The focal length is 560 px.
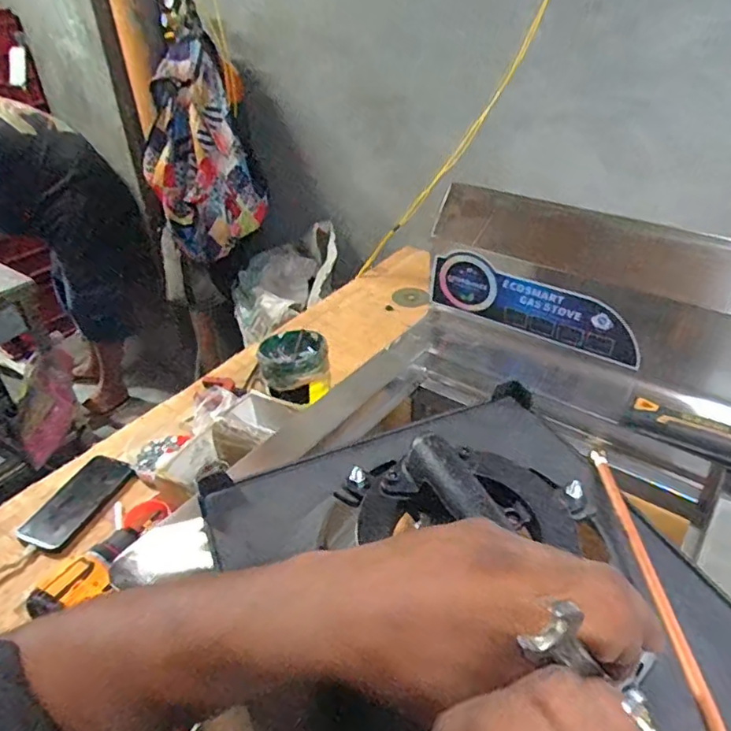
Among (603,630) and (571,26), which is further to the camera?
(571,26)

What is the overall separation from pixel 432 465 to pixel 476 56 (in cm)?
124.5

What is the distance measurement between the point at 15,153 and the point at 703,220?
1.88 meters

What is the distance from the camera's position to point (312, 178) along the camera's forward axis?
5.175 feet

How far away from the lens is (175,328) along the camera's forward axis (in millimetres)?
2315

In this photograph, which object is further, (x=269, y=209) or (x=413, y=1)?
(x=269, y=209)

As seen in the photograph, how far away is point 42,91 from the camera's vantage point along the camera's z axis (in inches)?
80.47

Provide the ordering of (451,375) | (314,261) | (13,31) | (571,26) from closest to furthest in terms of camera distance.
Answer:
(451,375) → (571,26) → (314,261) → (13,31)

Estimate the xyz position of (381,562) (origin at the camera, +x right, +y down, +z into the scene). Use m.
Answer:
(0.007, 0.086, 0.247)

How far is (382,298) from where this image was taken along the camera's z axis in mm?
1294

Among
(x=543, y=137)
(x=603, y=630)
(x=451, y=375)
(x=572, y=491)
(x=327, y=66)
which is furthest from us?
(x=327, y=66)

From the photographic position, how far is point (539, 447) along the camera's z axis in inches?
19.04

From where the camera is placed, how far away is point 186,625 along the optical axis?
28.0 cm

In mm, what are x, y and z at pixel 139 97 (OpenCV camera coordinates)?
(-721, -853, 1791)

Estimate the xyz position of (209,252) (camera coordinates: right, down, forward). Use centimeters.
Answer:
(-42.1, -30.6, 152.5)

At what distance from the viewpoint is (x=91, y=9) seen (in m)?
1.65

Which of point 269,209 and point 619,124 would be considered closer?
point 619,124

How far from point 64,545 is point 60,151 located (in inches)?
58.93

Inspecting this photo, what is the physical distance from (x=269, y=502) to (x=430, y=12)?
1.23 metres

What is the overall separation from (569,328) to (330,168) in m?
1.13

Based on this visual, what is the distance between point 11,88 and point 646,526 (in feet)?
7.78

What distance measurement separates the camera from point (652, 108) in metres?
1.05

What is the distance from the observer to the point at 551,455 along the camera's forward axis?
0.48 metres
